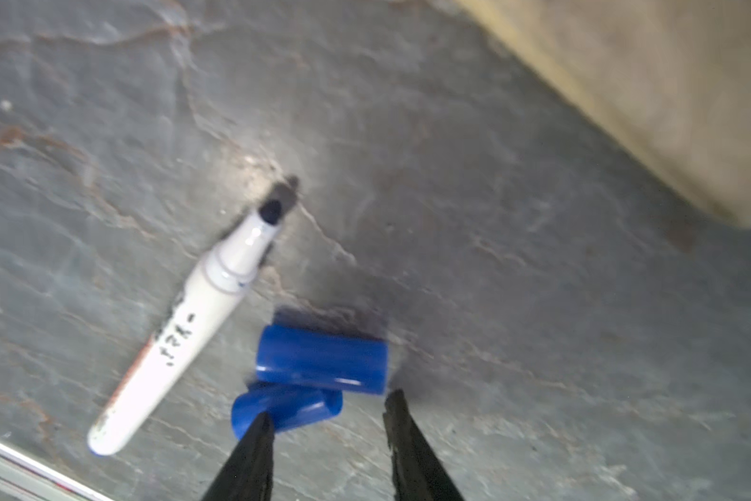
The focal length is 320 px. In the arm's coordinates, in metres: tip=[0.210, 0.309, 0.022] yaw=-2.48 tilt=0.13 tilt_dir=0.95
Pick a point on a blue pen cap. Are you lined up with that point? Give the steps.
Blue pen cap: pixel (300, 357)
Spot straight below the gripper: (328, 428)
Error right in the picture ≈ -0.007 m
Error up in the picture ≈ 0.025 m
Picture right, in the arm's axes = (cos(yaw), sin(yaw)) = (cos(-2.48), sin(-2.48)) = (-0.789, -0.614)
Picture up, in the arm's axes = (-sin(yaw), cos(yaw)) = (0.614, -0.789)
Move = error right × picture right + error up × picture up = -0.007 × (-0.789, -0.614) + 0.025 × (0.614, -0.789) = (0.021, -0.015) m
New position = tip + move = (0.210, 0.309) + (0.021, -0.015) = (0.231, 0.294) m
Length of the move = √(0.021² + (-0.015)²) = 0.026 m
Lined up (within 0.02 m)? 0.026 ≥ 0.02, so no
